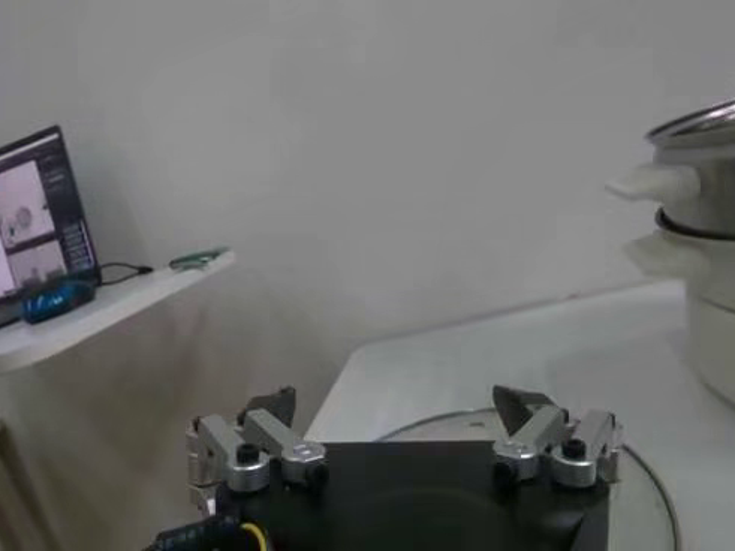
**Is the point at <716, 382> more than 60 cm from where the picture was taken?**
Nope

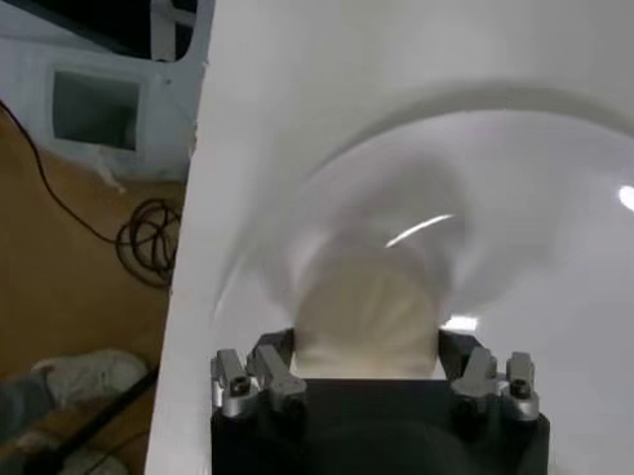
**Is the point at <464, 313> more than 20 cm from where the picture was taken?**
Yep

